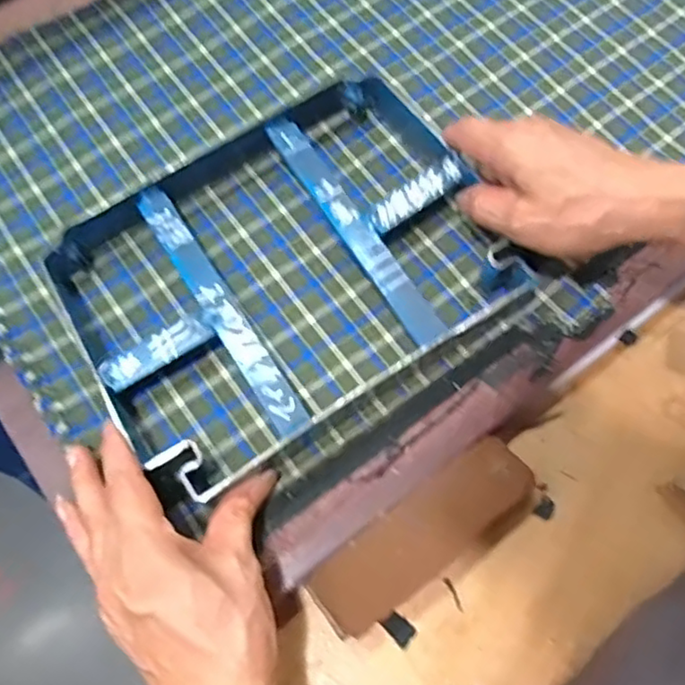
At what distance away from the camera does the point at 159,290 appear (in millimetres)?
416

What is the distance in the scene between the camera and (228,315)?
381 millimetres

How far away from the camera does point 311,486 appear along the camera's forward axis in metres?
0.378

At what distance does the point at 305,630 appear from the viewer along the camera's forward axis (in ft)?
1.249

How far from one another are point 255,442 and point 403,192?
7.22 inches

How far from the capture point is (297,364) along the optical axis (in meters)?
0.396

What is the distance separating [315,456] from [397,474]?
51 mm

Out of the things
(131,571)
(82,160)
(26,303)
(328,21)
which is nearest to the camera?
(131,571)

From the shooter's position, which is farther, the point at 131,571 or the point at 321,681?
the point at 321,681

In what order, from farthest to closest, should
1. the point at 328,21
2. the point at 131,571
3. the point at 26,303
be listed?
the point at 328,21, the point at 26,303, the point at 131,571

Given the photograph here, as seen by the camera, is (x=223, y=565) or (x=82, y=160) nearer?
(x=223, y=565)

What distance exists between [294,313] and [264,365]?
53mm

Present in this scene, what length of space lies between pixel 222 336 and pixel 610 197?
0.754ft

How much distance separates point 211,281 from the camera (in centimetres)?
39.1

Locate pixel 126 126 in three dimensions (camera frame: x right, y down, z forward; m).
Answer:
(-0.158, -0.158, 0.463)

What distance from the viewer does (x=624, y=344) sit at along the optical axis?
0.443 meters

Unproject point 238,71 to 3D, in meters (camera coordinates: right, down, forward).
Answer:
(-0.079, -0.206, 0.481)

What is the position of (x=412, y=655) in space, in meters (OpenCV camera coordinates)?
(0.042, 0.185, 0.373)

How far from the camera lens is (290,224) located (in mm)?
432

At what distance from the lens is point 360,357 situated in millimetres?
399

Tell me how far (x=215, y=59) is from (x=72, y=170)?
0.457 ft

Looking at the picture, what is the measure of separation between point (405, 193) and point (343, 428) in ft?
0.510
